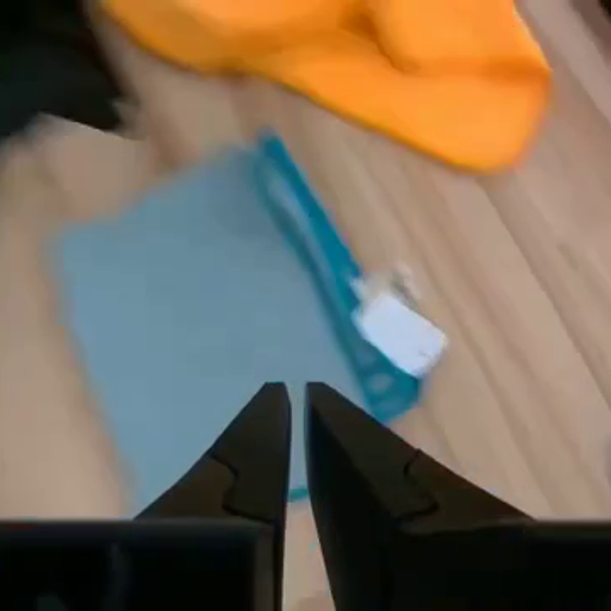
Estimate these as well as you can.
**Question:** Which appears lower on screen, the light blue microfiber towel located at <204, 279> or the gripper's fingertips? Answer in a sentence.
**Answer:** In the photo, the gripper's fingertips appear lower than the light blue microfiber towel located at <204, 279>.

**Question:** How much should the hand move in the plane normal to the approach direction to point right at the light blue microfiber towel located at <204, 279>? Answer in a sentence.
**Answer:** The sideways and vertical offset from the gripper's axis to the light blue microfiber towel located at <204, 279> is 4.0 cm left and 5.2 cm down.

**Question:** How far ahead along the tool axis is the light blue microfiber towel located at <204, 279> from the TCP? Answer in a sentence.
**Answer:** For the fingertips to be even with the light blue microfiber towel, the arm must advance 24.6 cm.

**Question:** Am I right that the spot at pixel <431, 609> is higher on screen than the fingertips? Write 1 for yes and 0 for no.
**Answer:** 0.

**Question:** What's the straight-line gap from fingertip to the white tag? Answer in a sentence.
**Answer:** The Euclidean distance from the gripper fingertips to the white tag is 23.3 cm.

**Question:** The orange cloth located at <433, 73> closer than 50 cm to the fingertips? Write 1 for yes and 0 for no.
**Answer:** 1

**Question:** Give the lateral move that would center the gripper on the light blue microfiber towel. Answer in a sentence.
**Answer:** The off-center distance of the light blue microfiber towel from the gripper centerline is 4.0 cm left.

